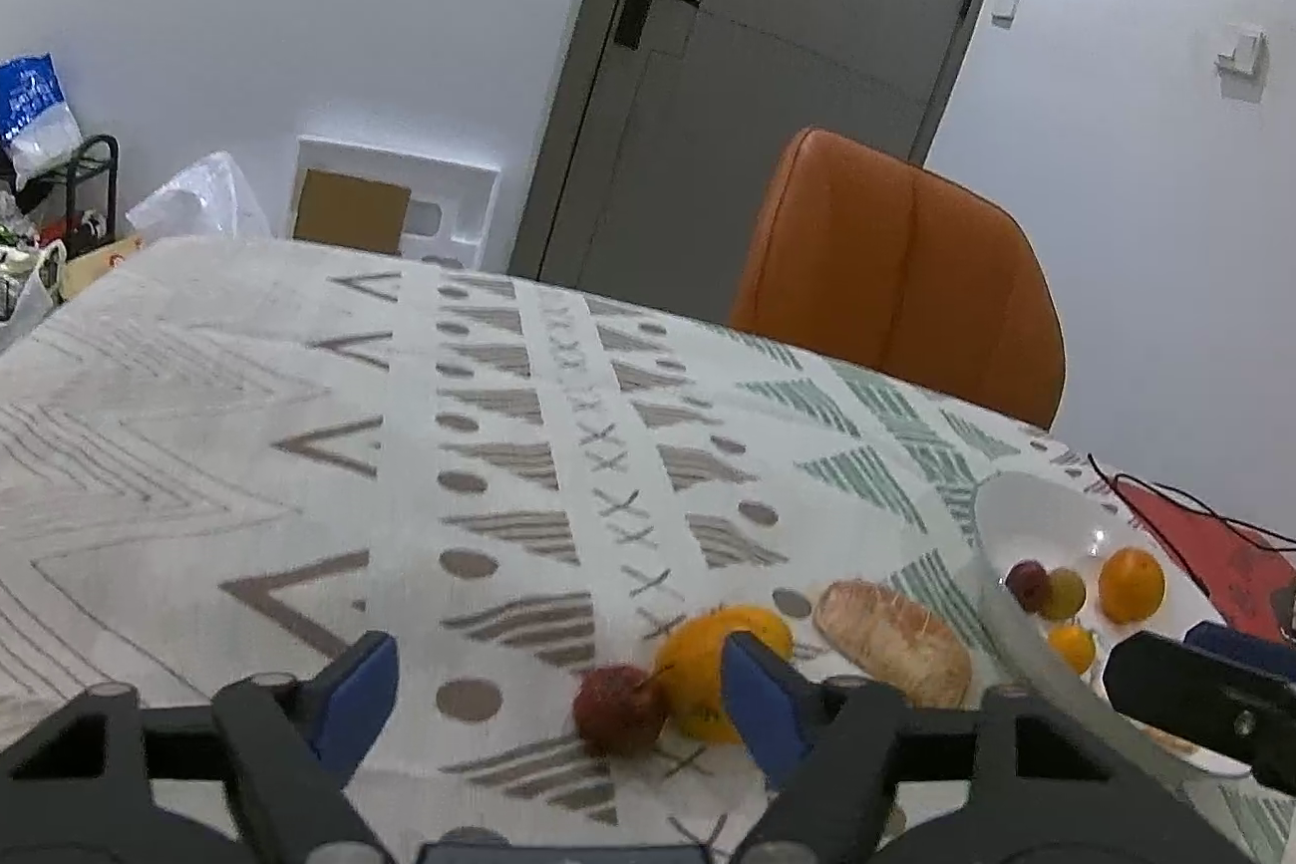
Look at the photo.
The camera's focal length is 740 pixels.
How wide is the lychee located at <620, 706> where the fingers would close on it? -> approximately 1.0 in
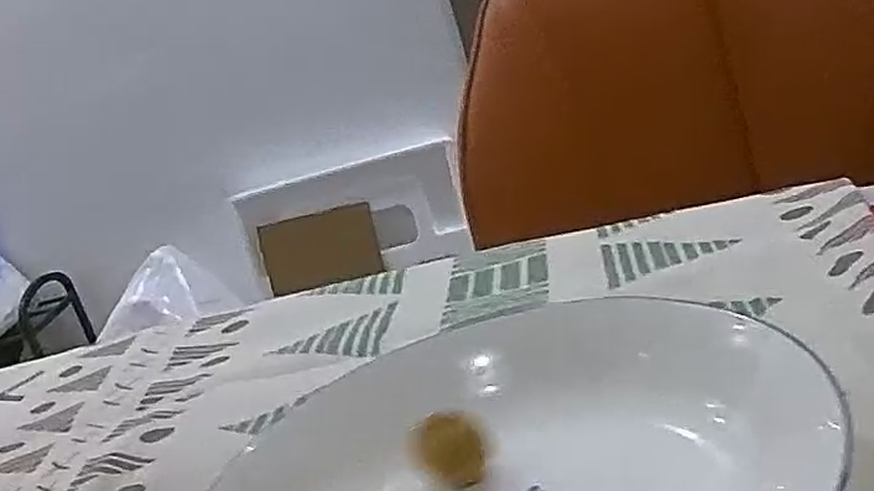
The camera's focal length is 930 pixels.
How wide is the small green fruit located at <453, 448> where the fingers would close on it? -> approximately 1.1 in
